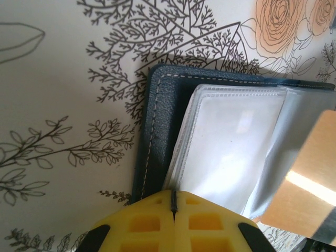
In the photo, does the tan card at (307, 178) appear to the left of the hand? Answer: No.
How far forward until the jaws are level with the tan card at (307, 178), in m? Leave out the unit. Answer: 0.019
